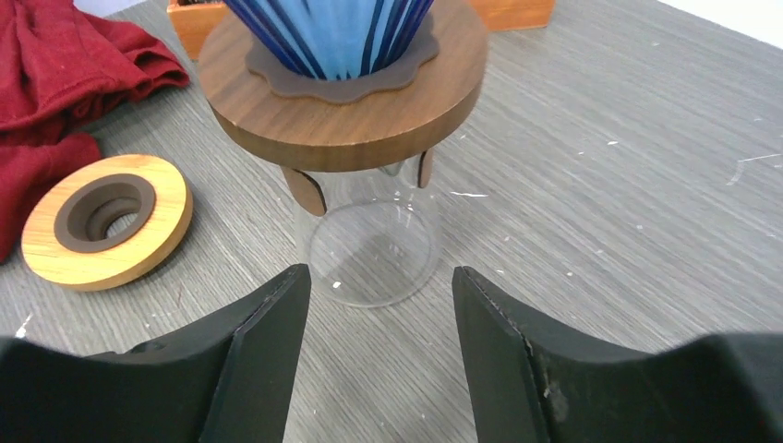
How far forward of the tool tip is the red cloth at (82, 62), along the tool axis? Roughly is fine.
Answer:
Approximately 0.21m
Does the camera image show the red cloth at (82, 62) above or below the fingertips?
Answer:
Above
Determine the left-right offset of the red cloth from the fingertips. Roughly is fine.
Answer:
0.23m left
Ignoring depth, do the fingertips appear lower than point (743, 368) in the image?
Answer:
No
